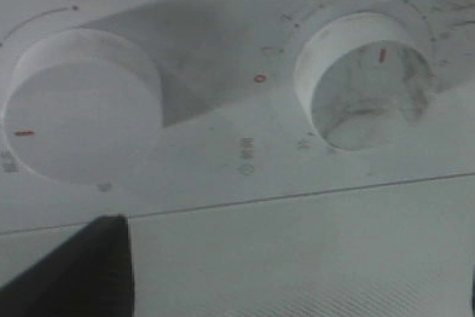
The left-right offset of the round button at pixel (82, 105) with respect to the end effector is 0.051 m left.
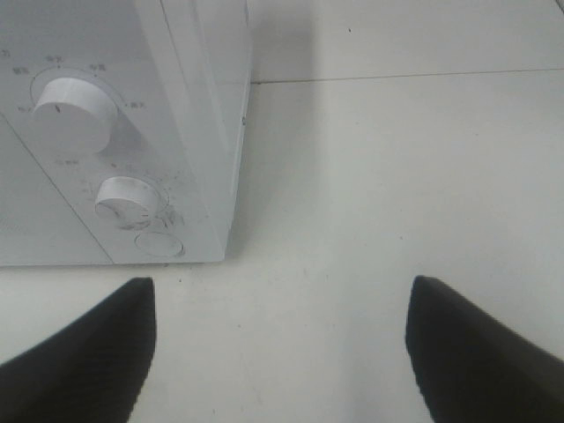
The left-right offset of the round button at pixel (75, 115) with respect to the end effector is 0.098 m left.
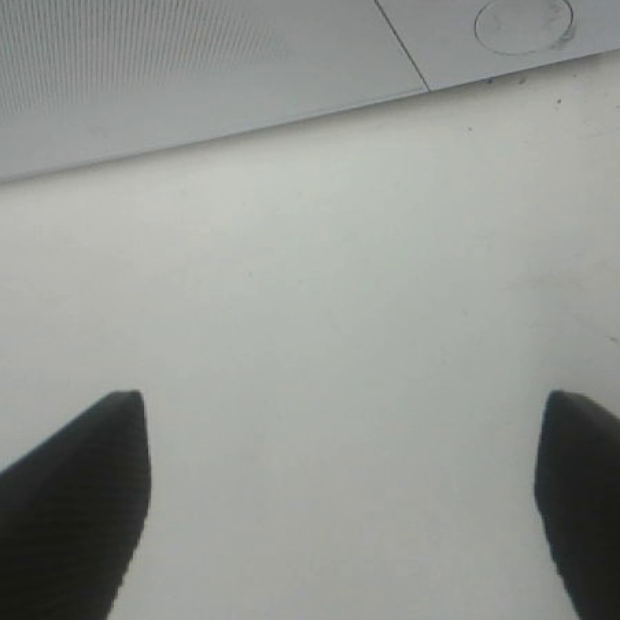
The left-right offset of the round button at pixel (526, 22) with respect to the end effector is 0.072 m right.
